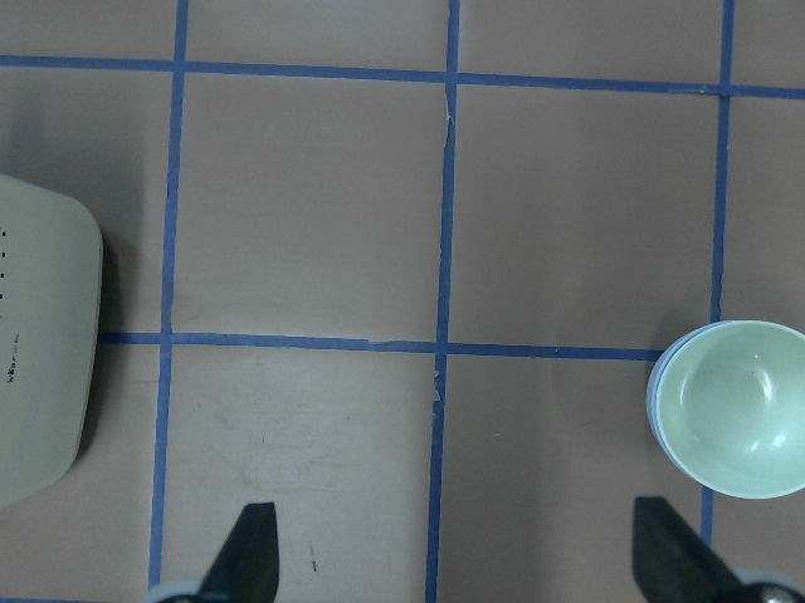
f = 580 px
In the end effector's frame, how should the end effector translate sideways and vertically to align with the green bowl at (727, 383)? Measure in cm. right by 26.3 centimetres, down by 5.0 centimetres
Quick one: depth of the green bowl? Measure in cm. 50.3 centimetres
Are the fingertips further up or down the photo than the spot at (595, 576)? up
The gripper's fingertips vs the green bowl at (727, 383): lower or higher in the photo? lower
